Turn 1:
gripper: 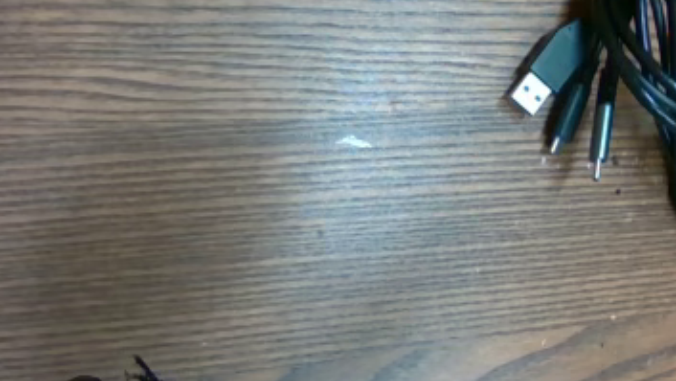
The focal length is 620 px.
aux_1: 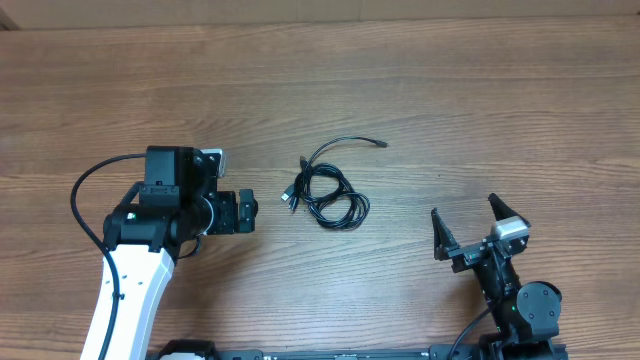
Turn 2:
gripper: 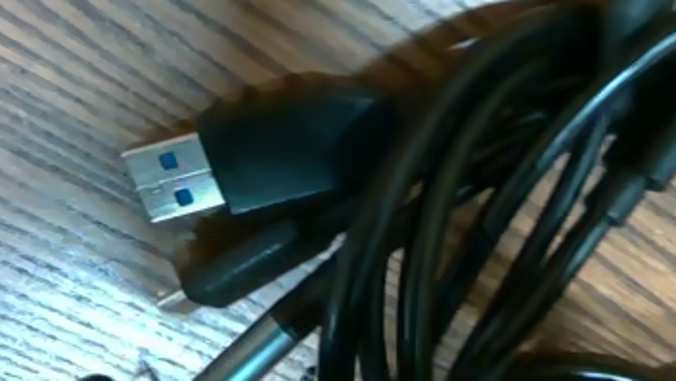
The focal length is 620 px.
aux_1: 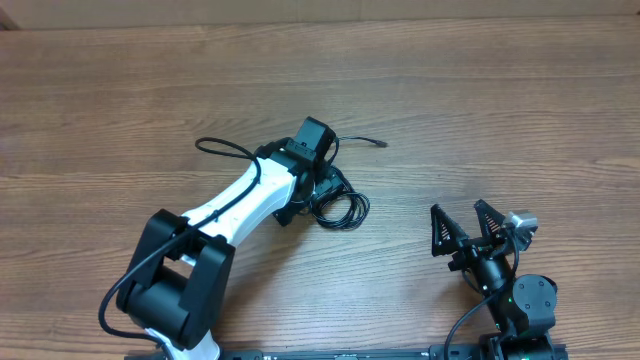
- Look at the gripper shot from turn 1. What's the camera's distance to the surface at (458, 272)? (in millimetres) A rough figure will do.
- 240 millimeters
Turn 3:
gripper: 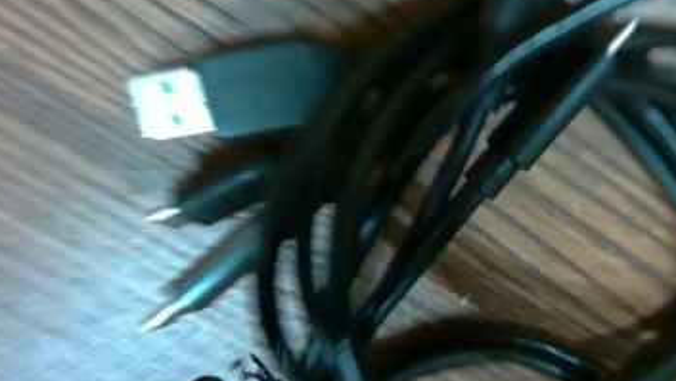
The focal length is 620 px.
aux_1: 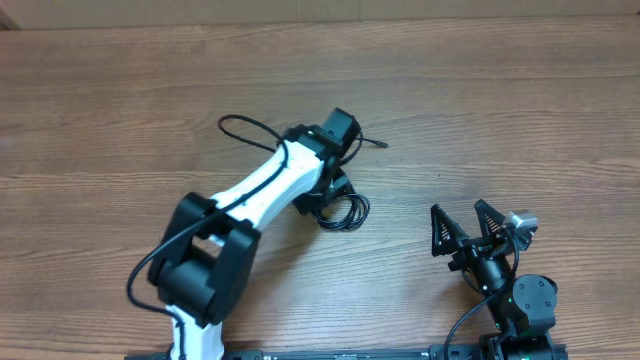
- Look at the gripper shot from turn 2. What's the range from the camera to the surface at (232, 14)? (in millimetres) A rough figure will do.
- 100 millimeters
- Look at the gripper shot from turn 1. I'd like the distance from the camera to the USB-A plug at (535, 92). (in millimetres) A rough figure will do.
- 230 millimeters
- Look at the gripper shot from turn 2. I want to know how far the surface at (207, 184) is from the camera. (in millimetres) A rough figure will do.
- 98 millimeters
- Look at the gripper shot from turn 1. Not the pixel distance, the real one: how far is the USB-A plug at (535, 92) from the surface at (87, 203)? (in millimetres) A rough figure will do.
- 166 millimeters
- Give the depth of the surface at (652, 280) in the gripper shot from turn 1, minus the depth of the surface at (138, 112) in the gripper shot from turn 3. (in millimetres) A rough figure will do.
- 119 millimeters
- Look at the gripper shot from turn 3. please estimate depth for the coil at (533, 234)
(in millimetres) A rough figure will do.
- 133 millimeters
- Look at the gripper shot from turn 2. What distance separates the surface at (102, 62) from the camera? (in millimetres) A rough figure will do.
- 102 millimeters
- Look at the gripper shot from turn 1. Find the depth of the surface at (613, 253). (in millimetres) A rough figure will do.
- 246 millimeters
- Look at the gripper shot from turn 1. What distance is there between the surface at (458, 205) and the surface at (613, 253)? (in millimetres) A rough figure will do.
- 71 millimeters
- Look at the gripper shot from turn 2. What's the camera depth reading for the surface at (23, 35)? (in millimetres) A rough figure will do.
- 100 millimeters
